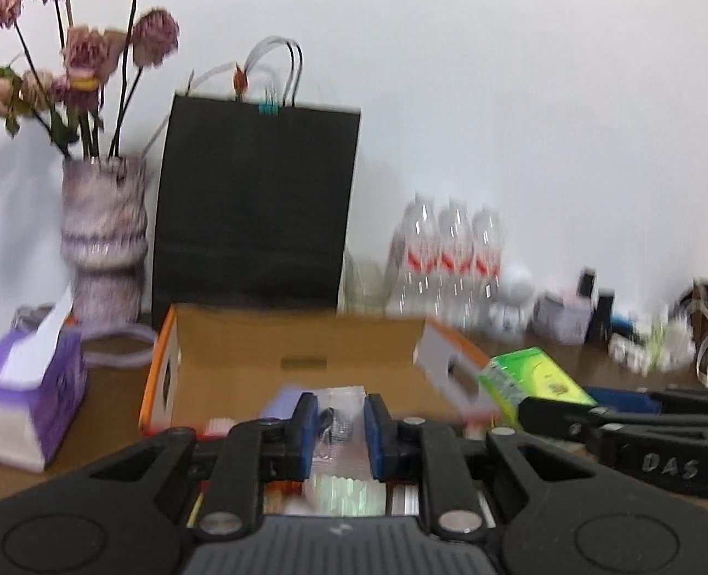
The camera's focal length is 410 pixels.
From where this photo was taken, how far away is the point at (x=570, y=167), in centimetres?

71 centimetres.

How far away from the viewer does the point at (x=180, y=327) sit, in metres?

0.44 metres.

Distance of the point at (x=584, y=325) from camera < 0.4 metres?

No.

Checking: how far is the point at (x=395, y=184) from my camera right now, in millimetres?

650 millimetres.

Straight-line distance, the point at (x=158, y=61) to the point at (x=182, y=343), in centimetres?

34 centimetres.

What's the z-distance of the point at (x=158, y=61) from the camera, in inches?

15 inches.

